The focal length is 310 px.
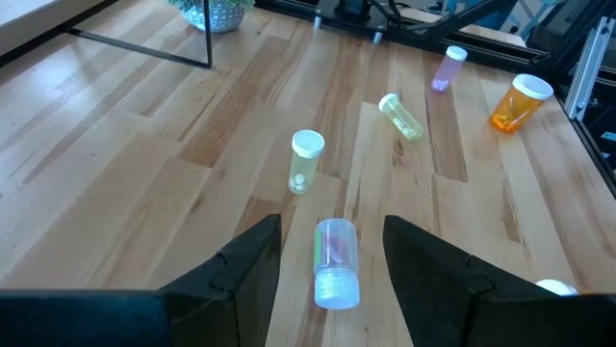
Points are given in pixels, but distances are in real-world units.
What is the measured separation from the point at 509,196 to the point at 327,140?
0.212 metres

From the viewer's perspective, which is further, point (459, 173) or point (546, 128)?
point (546, 128)

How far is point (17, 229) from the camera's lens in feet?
0.774

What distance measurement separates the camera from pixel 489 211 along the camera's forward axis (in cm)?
32.4

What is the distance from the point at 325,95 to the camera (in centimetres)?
41.1

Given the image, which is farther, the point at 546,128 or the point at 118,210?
the point at 546,128

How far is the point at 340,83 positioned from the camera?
1.430 feet

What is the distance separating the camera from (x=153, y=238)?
24.9 centimetres

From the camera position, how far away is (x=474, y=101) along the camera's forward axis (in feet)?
1.520

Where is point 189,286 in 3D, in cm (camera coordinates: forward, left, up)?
(5.9, 2.3, -2.1)

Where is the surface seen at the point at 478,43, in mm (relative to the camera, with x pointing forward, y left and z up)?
(563, -308, 241)

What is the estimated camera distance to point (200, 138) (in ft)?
1.073

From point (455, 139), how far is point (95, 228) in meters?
0.397

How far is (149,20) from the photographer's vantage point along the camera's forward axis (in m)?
0.468

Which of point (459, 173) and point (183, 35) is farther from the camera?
point (183, 35)

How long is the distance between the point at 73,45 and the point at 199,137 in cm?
23.7

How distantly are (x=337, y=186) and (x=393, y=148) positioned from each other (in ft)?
0.315

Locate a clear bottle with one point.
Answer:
(335,260)
